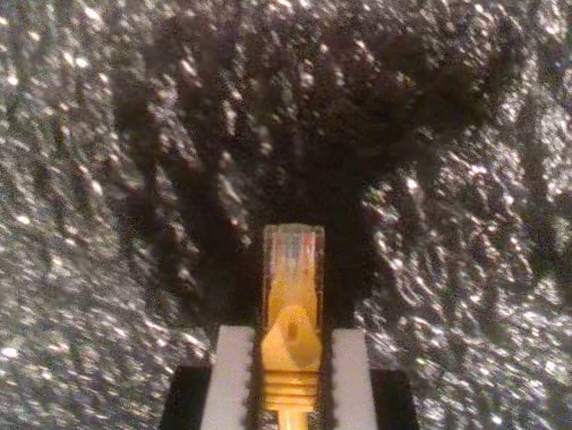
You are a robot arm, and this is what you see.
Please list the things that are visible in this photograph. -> Gripper jaws, yellow cable with clear plug, shiny dark textured surface
Depth to the point located at (63, 151), please. (in meters) -> 0.127
Estimate how far from the lens the spot at (561, 83) is. (in meters) -> 0.123
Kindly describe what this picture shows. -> Two pale gripper jaws hold a yellow cable with a clear plastic plug in front of a dark, glossy, textured surface.
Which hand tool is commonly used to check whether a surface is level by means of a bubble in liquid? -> A spirit level
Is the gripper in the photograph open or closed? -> The gripper is closed on the item between its jaws.
